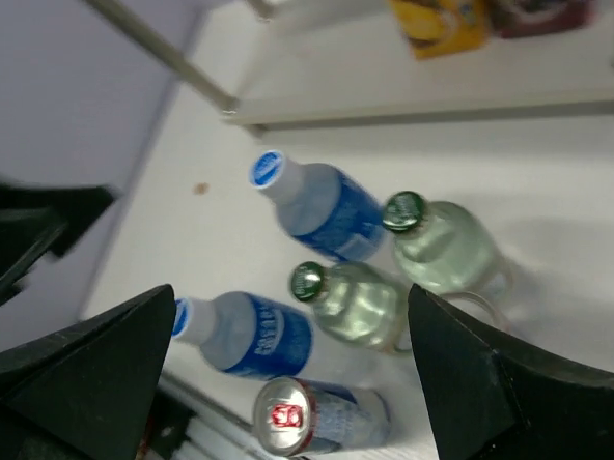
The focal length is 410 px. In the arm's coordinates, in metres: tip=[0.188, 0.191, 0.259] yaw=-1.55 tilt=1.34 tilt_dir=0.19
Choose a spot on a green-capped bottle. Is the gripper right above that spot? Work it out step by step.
Green-capped bottle: pixel (359, 303)
Going straight down, the gripper lands at: (485, 367)
Gap right in the picture ≈ -0.042 m
Gap up in the picture ≈ 0.033 m
Picture right, in the arm's axes = (cos(yaw), sin(yaw)) = (cos(-1.55), sin(-1.55)) = (0.021, -1.000)
Picture up, in the arm's axes = (-sin(yaw), cos(yaw)) = (1.000, 0.021)
Move = gap right × picture right + gap up × picture up = -0.042 × (0.021, -1.000) + 0.033 × (1.000, 0.021) = (0.032, 0.043) m
Target = tip + move = (0.188, 0.191) + (0.032, 0.043) = (0.220, 0.234) m
Distance to move = √(0.032² + 0.043²) = 0.054 m
Lined up (within 0.02 m)? 0.054 ≥ 0.02, so no
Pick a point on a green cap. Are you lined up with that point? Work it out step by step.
Green cap: pixel (405, 207)
Going straight down, the gripper lands at: (485, 367)
Gap right in the picture ≈ 0.012 m, ignoring height (the point only appears left of the landing spot because of the viewpoint)
Gap up in the picture ≈ 0.073 m
Picture right, in the arm's axes = (cos(yaw), sin(yaw)) = (cos(-1.55), sin(-1.55)) = (0.021, -1.000)
Picture up, in the arm's axes = (-sin(yaw), cos(yaw)) = (1.000, 0.021)
Move = gap right × picture right + gap up × picture up = 0.012 × (0.021, -1.000) + 0.073 × (1.000, 0.021) = (0.073, -0.010) m
Target = tip + move = (0.188, 0.191) + (0.073, -0.010) = (0.261, 0.181) m
Distance to move = √(0.073² + (-0.010)²) = 0.074 m
Lined up (within 0.02 m)? 0.074 ≥ 0.02, so no
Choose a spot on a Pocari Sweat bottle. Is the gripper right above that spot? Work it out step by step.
Pocari Sweat bottle: pixel (250, 336)
Going straight down, the gripper lands at: (485, 367)
Gap right in the picture ≈ -0.111 m
Gap up in the picture ≈ 0.013 m
Picture right, in the arm's axes = (cos(yaw), sin(yaw)) = (cos(-1.55), sin(-1.55)) = (0.021, -1.000)
Picture up, in the arm's axes = (-sin(yaw), cos(yaw)) = (1.000, 0.021)
Move = gap right × picture right + gap up × picture up = -0.111 × (0.021, -1.000) + 0.013 × (1.000, 0.021) = (0.011, 0.111) m
Target = tip + move = (0.188, 0.191) + (0.011, 0.111) = (0.199, 0.302) m
Distance to move = √(0.011² + 0.111²) = 0.112 m
Lined up (within 0.02 m)? 0.112 ≥ 0.02, so no
